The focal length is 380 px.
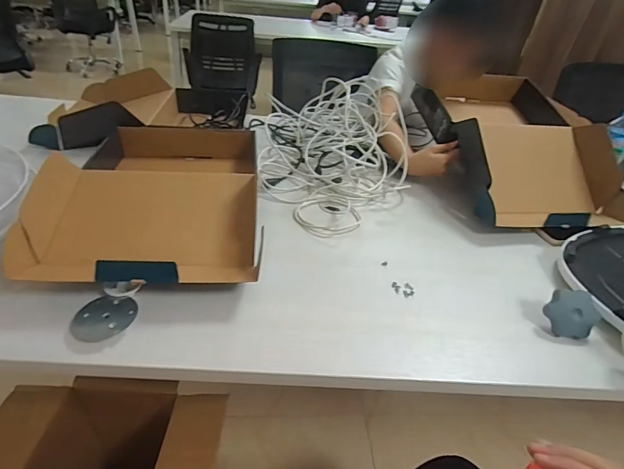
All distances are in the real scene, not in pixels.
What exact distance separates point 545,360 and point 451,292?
16.3 centimetres

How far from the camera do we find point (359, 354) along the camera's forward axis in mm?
563

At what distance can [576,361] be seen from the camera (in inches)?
22.34

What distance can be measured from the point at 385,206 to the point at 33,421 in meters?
0.82

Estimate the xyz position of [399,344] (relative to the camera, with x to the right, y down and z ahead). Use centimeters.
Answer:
(13.0, 16.5, 56.4)

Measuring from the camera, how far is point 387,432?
4.032 feet

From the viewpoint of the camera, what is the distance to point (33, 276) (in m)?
0.53

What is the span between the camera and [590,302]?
0.59 metres

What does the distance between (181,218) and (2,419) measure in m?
0.49

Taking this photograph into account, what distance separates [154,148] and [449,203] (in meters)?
0.76

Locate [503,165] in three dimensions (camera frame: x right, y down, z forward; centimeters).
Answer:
(56.1, -20.1, 113.7)

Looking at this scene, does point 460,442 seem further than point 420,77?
No

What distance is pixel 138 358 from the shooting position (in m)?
0.52

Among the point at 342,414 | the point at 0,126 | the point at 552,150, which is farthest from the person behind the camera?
the point at 0,126

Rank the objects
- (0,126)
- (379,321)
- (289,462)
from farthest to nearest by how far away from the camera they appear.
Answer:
1. (0,126)
2. (289,462)
3. (379,321)

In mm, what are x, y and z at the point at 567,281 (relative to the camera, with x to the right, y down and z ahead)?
(458, 86, 689)

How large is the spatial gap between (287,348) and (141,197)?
34.8 cm

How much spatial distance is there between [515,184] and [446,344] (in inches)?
29.32

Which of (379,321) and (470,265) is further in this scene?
(470,265)

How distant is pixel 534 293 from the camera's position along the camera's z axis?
2.165 feet

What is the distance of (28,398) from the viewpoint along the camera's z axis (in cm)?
70.4

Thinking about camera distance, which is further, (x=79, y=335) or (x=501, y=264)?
(x=501, y=264)

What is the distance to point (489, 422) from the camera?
1218 millimetres
